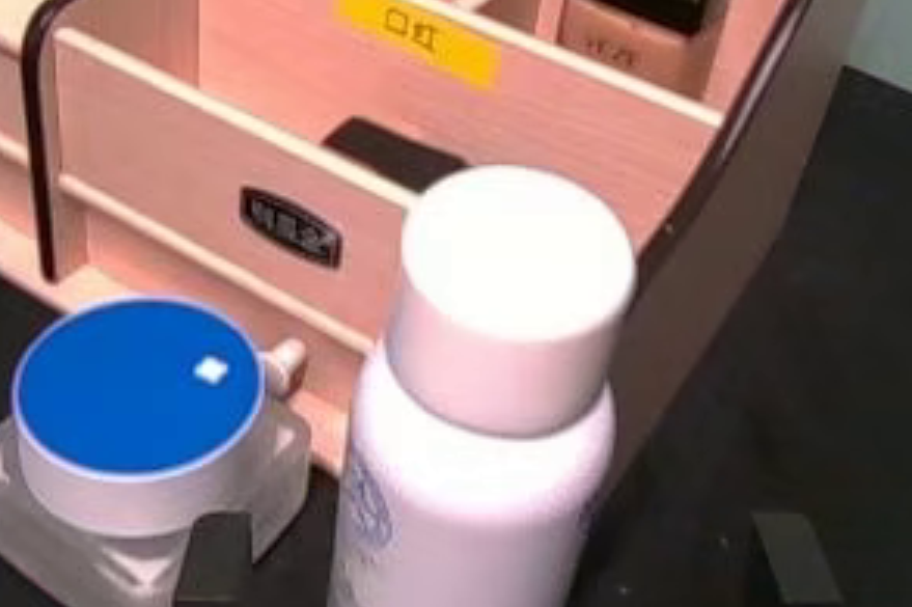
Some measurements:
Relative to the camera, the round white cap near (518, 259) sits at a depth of 7 inches.
